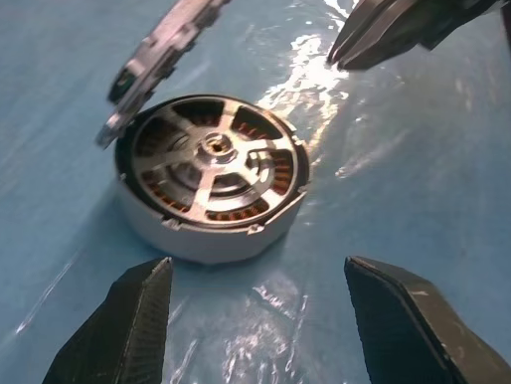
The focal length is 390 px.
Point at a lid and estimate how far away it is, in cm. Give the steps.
Location: (165, 53)
Edges: (138, 46), (171, 73)
Apparent size = √((171 - 138)² + (73 - 46)²) = 43 px
True size ≈ 1.4 cm
Depth = focal length × true size / apparent size = 390 × 1.4 / 43 = 12.7 cm
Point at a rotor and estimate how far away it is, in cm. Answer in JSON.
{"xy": [214, 172], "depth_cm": 17.7}
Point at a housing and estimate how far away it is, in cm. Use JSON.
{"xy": [212, 233], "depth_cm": 16.4}
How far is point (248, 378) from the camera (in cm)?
16.0
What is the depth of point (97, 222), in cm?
19.7
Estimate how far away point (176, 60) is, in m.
0.139
